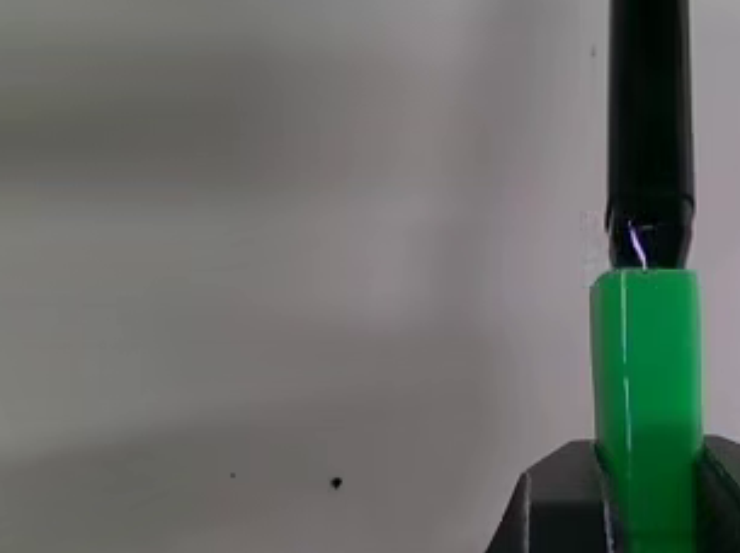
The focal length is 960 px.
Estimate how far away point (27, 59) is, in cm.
13.2
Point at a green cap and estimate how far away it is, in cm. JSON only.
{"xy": [649, 408], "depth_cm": 9.8}
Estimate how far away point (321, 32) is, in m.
0.159
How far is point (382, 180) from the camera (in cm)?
16.0
